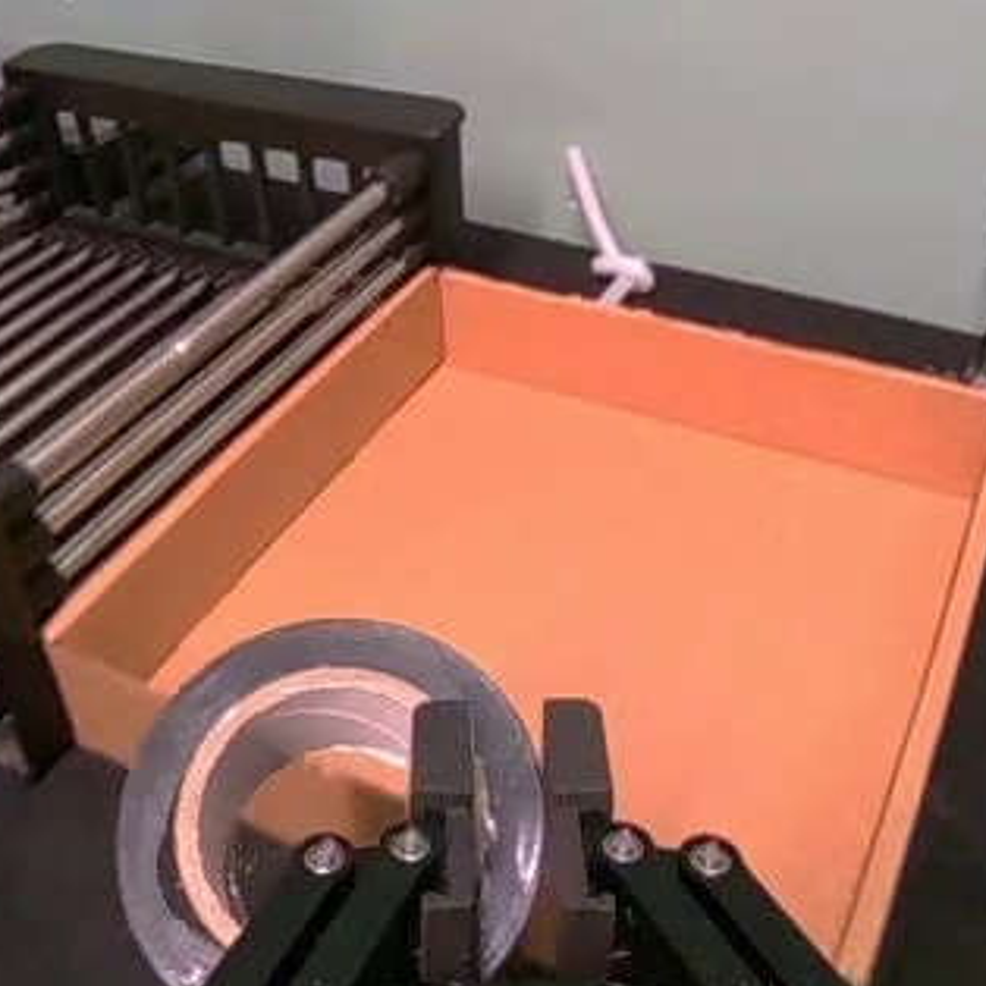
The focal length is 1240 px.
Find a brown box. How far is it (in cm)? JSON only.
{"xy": [711, 532], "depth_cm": 37.6}
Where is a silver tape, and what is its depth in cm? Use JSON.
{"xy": [325, 686], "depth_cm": 18.6}
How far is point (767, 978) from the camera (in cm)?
13.9
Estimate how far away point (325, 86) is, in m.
0.463
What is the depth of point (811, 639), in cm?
33.8
